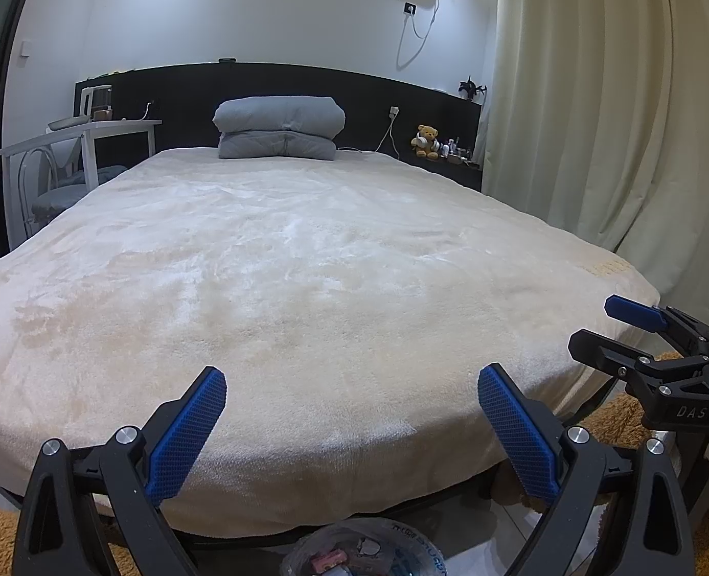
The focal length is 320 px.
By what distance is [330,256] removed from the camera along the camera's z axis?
1.367 ft

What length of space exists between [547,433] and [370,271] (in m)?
0.324

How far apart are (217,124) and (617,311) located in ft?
5.482

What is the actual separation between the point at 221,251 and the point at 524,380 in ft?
1.312

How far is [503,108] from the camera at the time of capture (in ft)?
5.727

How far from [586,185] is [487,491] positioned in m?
1.366

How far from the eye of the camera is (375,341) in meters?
0.295

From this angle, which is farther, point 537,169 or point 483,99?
point 483,99

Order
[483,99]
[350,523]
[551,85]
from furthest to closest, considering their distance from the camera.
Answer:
[483,99], [551,85], [350,523]

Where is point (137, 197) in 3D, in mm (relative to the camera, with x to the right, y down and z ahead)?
(-532, -219, 617)

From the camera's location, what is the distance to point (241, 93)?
1612 mm

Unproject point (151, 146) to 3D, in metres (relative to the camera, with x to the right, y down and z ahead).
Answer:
(-1.284, -0.887, 1.541)

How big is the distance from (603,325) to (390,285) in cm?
36.0

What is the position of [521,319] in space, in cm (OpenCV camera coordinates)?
(21.0, 4.0, 35.7)

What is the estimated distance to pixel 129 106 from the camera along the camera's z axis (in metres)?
1.370

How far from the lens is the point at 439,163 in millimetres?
2077

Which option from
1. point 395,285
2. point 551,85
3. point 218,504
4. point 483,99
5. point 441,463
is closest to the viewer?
point 218,504

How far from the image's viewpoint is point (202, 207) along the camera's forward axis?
1.799 feet

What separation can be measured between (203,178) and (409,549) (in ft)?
3.468

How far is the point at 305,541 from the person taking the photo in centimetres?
34.1

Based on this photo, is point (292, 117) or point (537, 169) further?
point (537, 169)

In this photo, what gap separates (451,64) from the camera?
6.403 feet
